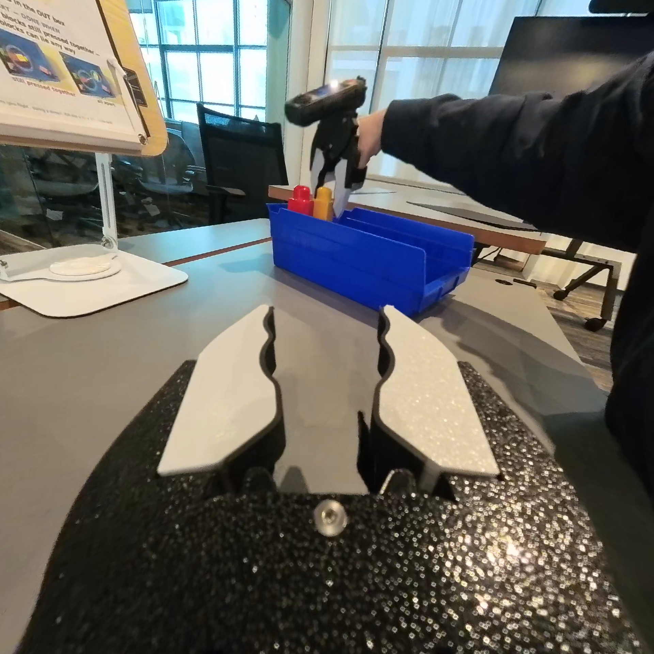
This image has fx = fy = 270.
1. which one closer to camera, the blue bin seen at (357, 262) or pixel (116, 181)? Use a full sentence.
Depth-wise, of the blue bin seen at (357, 262) and pixel (116, 181), the nearer is the blue bin seen at (357, 262).
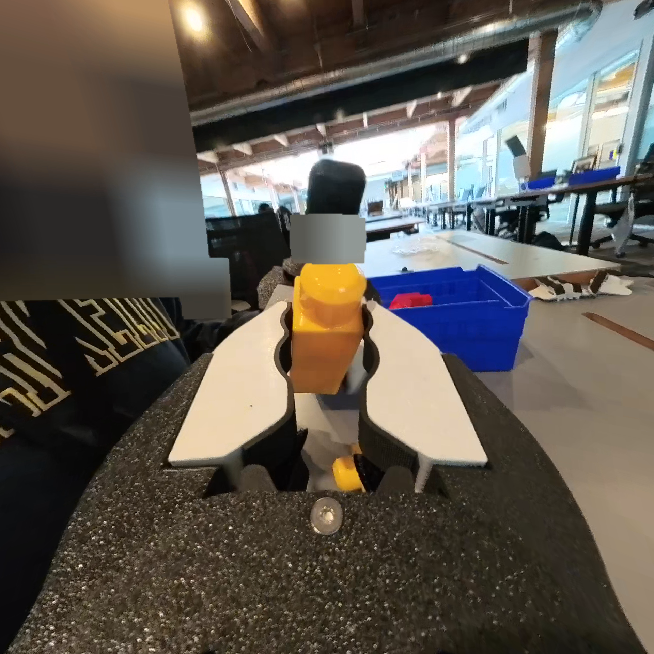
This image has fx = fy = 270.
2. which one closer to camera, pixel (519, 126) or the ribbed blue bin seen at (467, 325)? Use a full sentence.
Depth-wise, of pixel (519, 126) and the ribbed blue bin seen at (467, 325), the nearer is the ribbed blue bin seen at (467, 325).
